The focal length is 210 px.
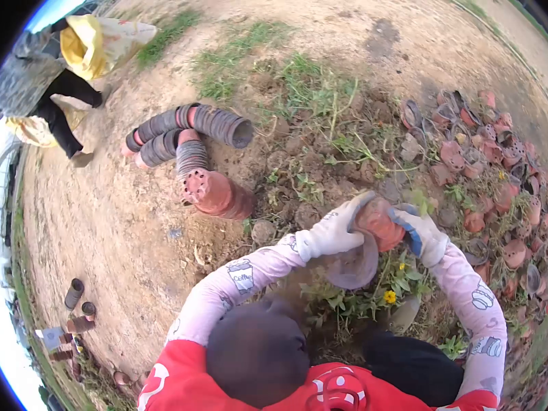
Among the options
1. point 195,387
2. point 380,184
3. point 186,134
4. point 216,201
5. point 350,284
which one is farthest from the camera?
point 186,134

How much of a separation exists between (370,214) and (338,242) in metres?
0.077

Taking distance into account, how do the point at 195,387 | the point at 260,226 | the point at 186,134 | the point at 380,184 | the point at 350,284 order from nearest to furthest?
the point at 195,387, the point at 350,284, the point at 380,184, the point at 260,226, the point at 186,134

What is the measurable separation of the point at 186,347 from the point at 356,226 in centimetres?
33.2

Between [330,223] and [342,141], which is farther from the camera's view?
[342,141]

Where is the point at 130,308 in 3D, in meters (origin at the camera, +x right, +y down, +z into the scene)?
(-0.680, 0.463, 0.721)

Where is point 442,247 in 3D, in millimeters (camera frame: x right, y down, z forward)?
(268, 63, 251)

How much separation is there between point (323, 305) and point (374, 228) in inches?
9.34

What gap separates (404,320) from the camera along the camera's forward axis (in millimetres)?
443

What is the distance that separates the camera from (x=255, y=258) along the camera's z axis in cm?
34.6

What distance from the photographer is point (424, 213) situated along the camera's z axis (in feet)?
0.932

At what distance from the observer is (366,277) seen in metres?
0.355

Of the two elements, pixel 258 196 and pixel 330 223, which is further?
pixel 258 196

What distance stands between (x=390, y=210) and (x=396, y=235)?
0.049 m

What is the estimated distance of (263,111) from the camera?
0.659m

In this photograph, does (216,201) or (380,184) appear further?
(380,184)

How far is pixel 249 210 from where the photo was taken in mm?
603

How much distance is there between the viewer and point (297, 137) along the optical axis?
57.5 centimetres

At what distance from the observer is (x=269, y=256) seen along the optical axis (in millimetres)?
345

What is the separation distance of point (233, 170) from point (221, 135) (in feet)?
0.417

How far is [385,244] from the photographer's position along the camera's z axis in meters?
0.338

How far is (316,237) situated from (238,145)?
0.437 m

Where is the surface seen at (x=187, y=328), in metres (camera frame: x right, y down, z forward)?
(-0.112, 0.152, 0.214)
